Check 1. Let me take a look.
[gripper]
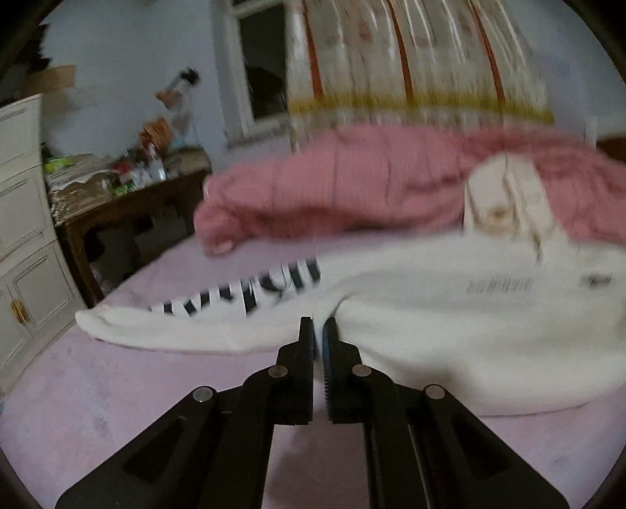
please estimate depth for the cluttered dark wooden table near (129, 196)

Around 80.2 cm

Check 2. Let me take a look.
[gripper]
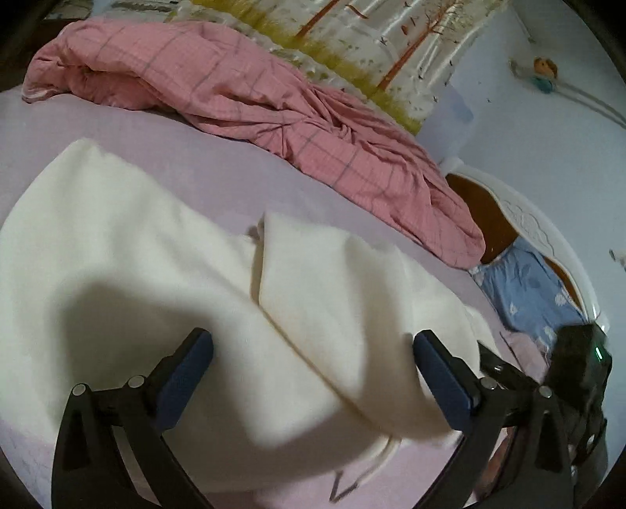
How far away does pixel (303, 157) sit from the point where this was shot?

Around 51.5 cm

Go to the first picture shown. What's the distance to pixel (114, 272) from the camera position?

Around 99.5 cm

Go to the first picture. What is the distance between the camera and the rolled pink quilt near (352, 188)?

Around 43.1 cm

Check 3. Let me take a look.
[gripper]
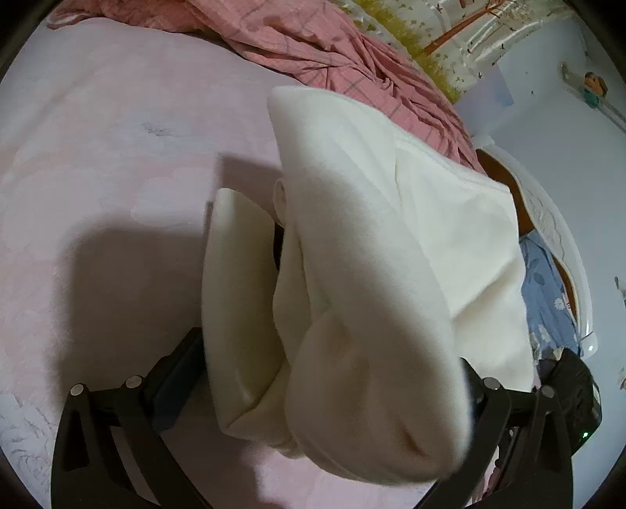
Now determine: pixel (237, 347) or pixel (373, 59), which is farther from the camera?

Pixel (373, 59)

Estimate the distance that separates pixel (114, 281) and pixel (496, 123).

Around 190.1 cm

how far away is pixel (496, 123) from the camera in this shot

Around 105.6 cm

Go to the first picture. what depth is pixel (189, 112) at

Around 115.0 cm

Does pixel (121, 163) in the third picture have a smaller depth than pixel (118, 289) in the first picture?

Yes

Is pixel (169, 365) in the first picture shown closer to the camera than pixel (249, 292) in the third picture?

No

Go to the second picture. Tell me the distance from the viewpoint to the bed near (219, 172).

Around 29.2 cm

